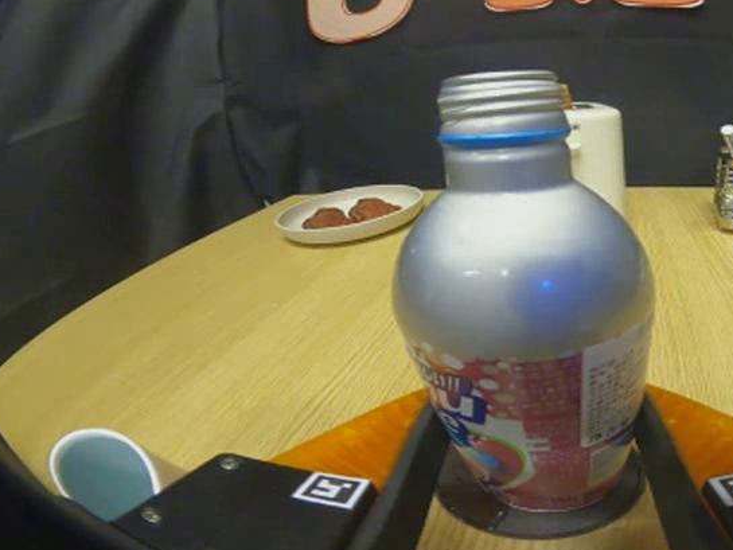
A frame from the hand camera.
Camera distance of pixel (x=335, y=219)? 25.8 inches
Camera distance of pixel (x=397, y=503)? 3.5 inches
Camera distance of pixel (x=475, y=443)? 4.7 inches
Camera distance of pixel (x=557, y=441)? 4.1 inches
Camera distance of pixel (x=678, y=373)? 8.4 inches
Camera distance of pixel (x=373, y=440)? 4.8 inches
